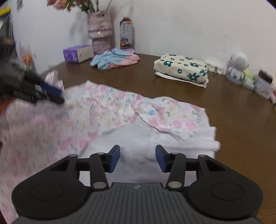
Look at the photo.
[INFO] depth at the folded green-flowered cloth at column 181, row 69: 343 millimetres
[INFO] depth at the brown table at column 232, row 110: 271 millimetres
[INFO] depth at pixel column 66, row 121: 234 millimetres
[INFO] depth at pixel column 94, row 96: 298 millimetres
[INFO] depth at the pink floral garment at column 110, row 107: 262 millimetres
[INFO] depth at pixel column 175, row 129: 210 millimetres
